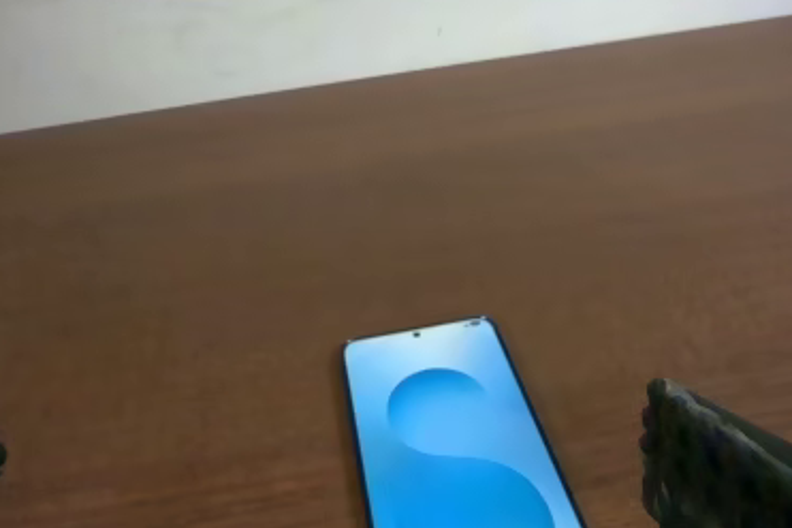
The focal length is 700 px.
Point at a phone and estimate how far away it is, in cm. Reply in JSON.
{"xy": [472, 505], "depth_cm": 25.3}
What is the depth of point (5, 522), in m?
0.281
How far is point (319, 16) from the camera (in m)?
0.589
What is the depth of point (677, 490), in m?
0.088
